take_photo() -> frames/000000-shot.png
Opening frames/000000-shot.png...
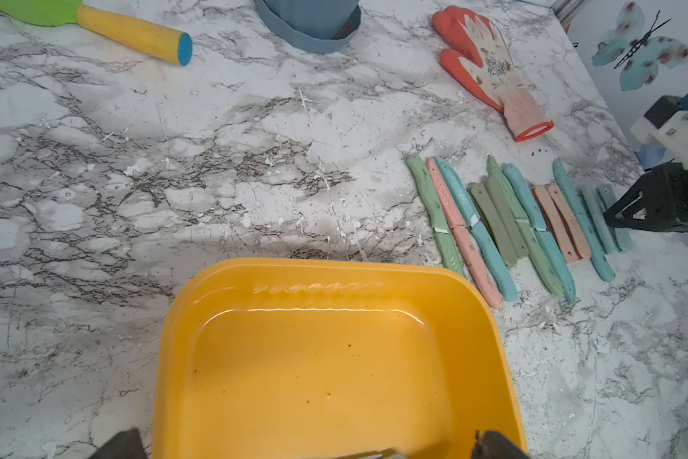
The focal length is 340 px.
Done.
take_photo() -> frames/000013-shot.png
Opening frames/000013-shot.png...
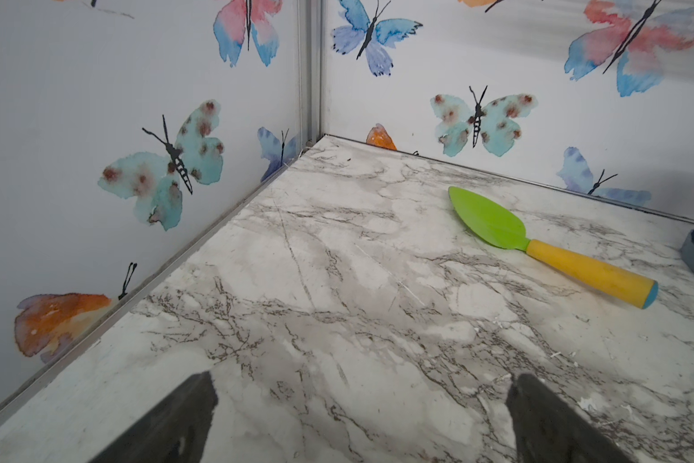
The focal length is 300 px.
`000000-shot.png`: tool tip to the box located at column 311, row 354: 18 cm
